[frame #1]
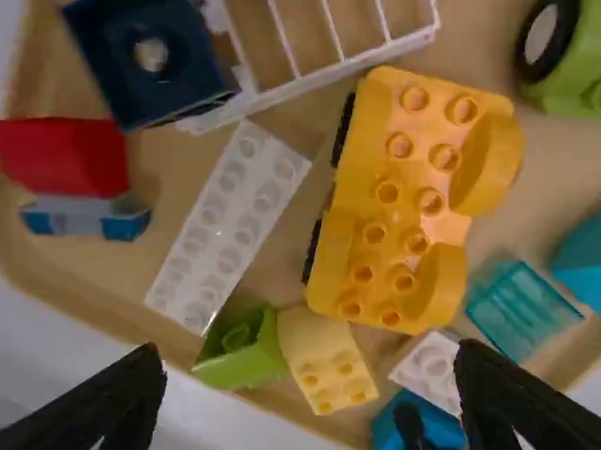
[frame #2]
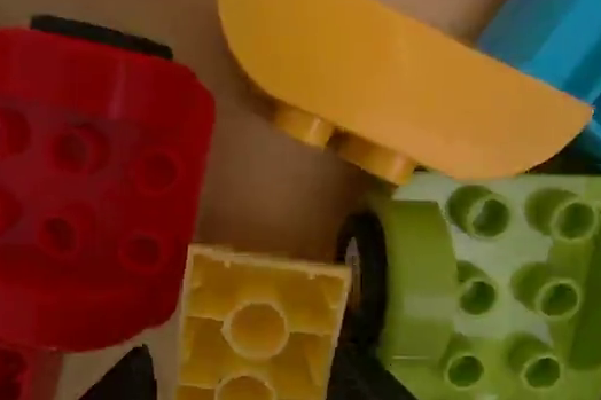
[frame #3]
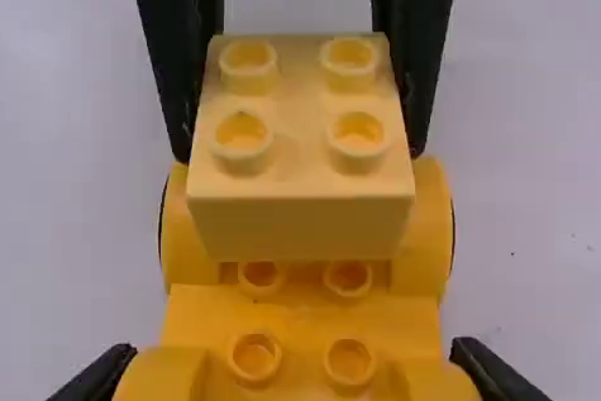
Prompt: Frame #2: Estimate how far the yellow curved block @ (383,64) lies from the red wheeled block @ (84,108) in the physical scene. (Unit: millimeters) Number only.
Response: 51

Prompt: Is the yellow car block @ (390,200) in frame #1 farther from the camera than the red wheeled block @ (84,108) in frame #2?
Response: Yes

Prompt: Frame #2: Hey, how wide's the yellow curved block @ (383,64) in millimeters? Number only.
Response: 26

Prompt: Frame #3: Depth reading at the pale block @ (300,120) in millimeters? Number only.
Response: 77

